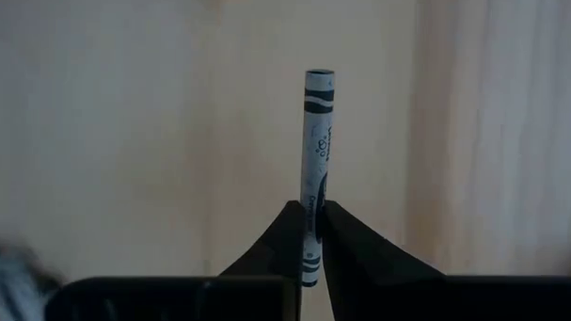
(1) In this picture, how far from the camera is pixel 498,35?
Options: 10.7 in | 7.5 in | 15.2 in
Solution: 7.5 in
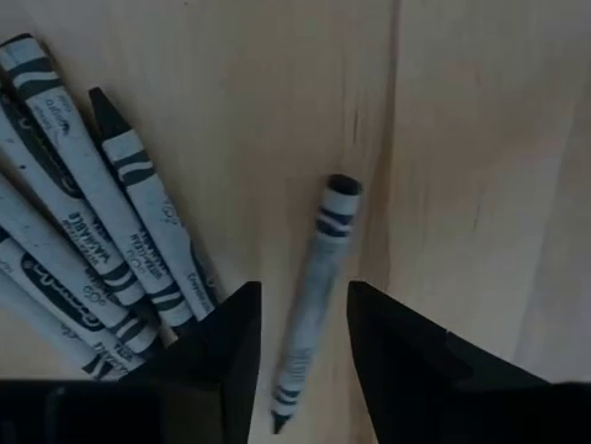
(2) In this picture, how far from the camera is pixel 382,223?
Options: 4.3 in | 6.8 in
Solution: 4.3 in
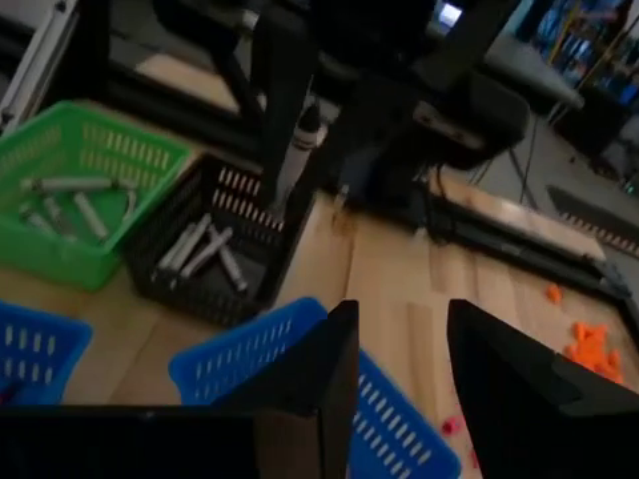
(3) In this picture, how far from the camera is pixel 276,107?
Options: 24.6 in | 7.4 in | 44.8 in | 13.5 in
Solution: 7.4 in
